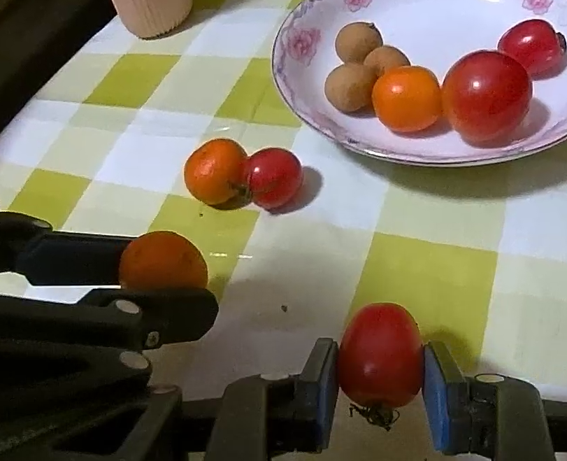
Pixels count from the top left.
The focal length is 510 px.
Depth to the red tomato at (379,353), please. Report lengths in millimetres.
132 millimetres

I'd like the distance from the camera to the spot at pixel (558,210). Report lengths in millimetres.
210 millimetres

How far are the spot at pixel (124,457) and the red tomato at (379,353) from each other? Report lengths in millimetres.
80 millimetres

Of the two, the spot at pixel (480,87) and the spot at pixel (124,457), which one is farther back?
The spot at pixel (480,87)

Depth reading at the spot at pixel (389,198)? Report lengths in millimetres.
238 millimetres

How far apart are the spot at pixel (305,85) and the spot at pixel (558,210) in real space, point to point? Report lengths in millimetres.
141 millimetres

